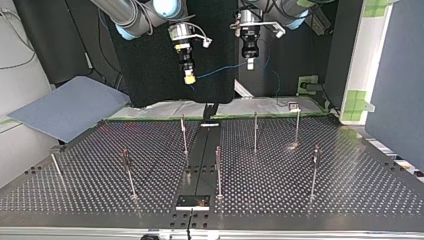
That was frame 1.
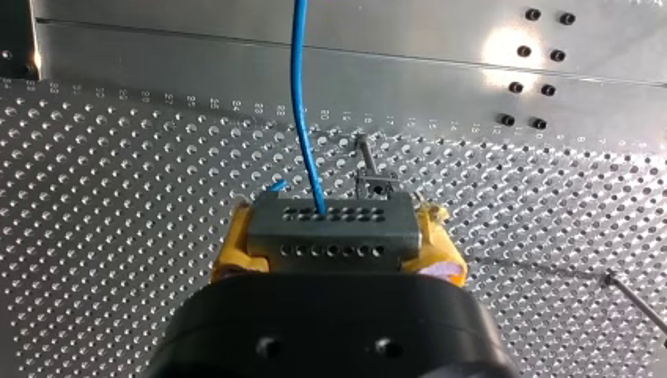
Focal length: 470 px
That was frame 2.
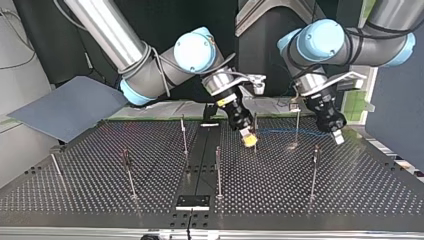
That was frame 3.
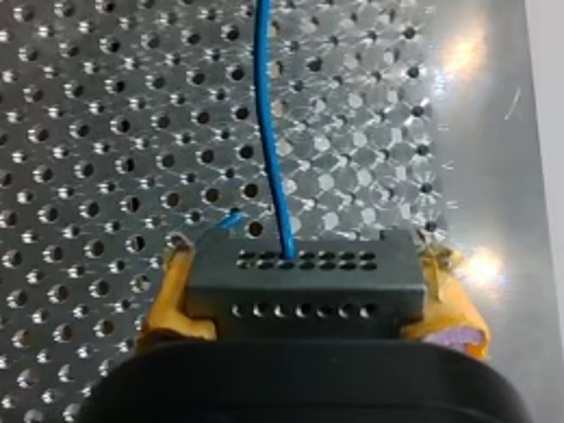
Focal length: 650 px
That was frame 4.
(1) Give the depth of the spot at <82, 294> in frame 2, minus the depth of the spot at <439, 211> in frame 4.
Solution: 6.7 inches
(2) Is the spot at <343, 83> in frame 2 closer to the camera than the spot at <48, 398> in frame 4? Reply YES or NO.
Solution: NO
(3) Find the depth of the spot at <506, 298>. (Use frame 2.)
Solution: Roughly 20.3 inches
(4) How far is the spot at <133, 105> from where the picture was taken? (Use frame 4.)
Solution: Roughly 13.2 inches
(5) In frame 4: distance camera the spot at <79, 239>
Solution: Roughly 13.1 inches
